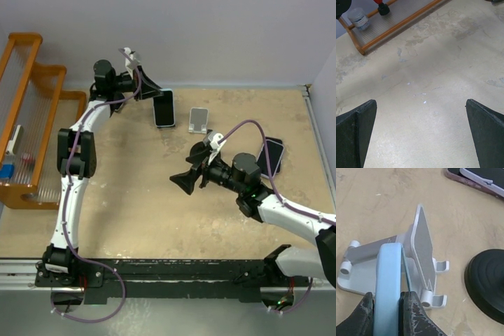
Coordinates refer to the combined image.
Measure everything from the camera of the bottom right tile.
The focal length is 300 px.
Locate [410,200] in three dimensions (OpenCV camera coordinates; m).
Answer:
(-0.016, -0.080, 0.460)

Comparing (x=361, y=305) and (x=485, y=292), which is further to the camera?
(x=485, y=292)

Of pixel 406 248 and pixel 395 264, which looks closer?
pixel 395 264

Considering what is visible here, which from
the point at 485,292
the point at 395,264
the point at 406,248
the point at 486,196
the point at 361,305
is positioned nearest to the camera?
the point at 361,305

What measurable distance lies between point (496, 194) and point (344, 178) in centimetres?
25.9

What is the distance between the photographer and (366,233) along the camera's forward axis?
1.279 feet

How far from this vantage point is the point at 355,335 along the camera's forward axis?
0.300 ft

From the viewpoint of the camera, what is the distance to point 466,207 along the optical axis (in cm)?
48.3

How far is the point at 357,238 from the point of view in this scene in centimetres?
37.9

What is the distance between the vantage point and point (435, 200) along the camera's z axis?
1.561ft

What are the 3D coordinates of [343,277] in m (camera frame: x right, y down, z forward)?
(-0.083, 0.028, 0.323)

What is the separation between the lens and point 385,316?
123mm

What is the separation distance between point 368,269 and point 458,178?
27.0cm

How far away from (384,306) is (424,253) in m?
0.175

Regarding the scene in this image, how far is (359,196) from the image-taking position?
0.438m

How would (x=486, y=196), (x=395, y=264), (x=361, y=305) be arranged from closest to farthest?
1. (x=361, y=305)
2. (x=395, y=264)
3. (x=486, y=196)

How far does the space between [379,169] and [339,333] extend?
0.437 metres

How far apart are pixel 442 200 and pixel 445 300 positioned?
20.9 centimetres

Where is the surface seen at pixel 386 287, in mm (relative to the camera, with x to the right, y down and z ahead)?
(-15, 16, 134)

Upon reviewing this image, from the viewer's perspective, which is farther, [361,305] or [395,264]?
[395,264]

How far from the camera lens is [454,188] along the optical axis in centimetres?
51.3

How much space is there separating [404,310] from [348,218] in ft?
1.001

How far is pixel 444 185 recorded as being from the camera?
0.514m
